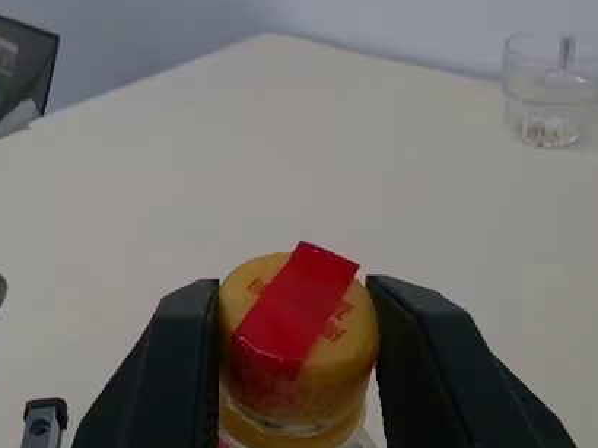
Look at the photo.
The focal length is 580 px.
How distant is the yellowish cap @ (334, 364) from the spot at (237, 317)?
approx 1.6 centimetres

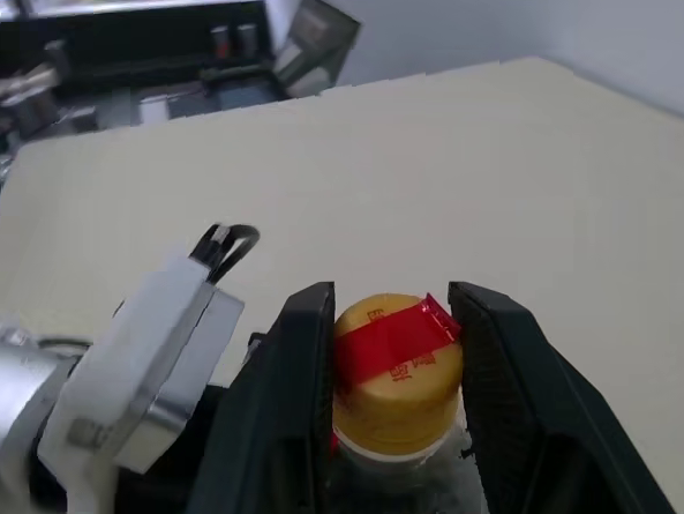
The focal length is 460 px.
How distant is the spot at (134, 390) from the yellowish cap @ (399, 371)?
approx 5.9 centimetres

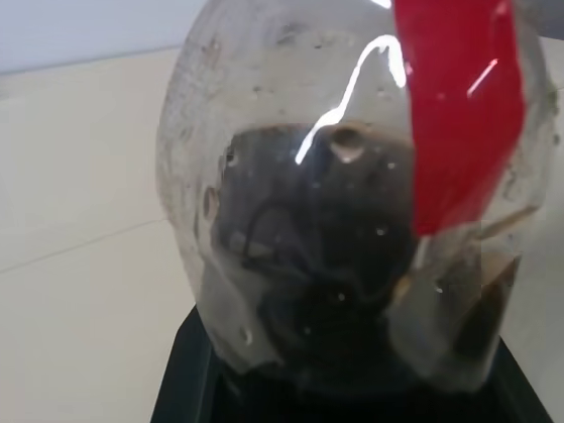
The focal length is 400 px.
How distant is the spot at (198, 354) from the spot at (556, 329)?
approx 15.9 centimetres

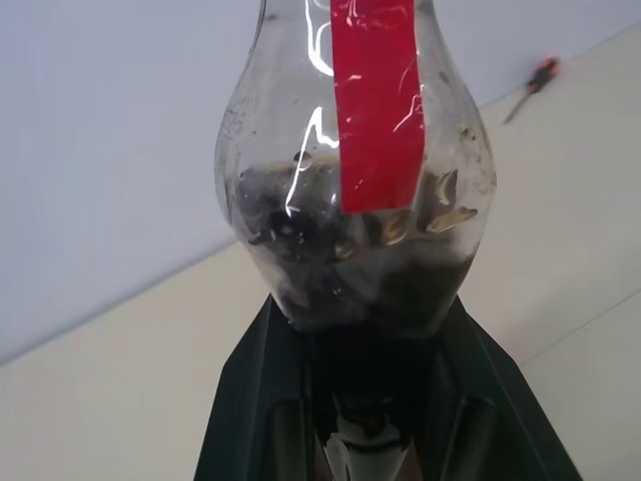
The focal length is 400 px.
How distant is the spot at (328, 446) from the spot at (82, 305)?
approx 55.5 centimetres

